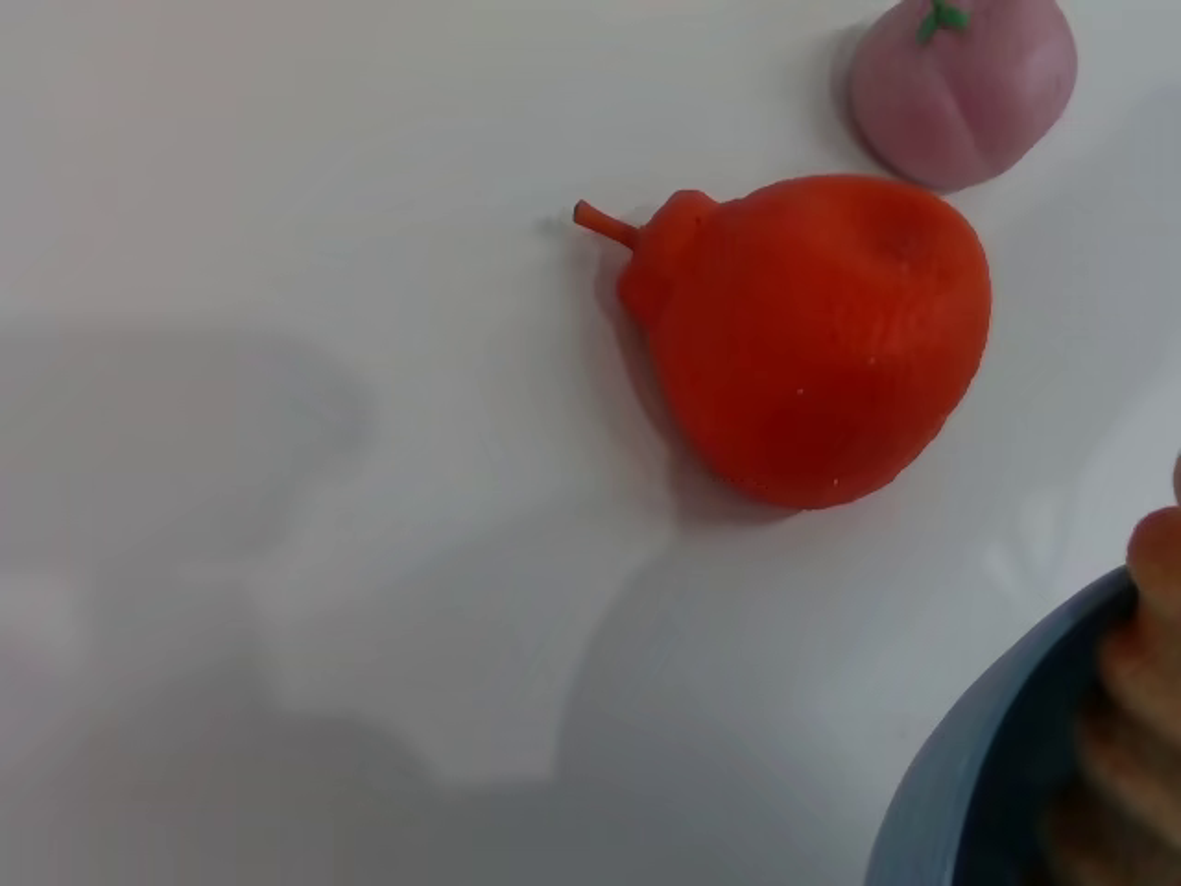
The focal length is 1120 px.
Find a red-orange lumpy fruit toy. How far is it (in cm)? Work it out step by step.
Location: (812, 340)
Edge pixels: (649, 361), (990, 323)
Apparent span = sqrt((990 - 649)**2 + (361 - 323)**2) = 343 px
Physical span ~ 8.1 cm
Depth = focal length * physical span / apparent span = 1120 * 8.1 / 343 = 26.4 cm
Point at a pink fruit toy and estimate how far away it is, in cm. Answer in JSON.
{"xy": [960, 76], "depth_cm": 32.8}
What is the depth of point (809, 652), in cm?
28.3
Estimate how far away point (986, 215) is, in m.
0.36
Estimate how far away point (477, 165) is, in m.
0.30
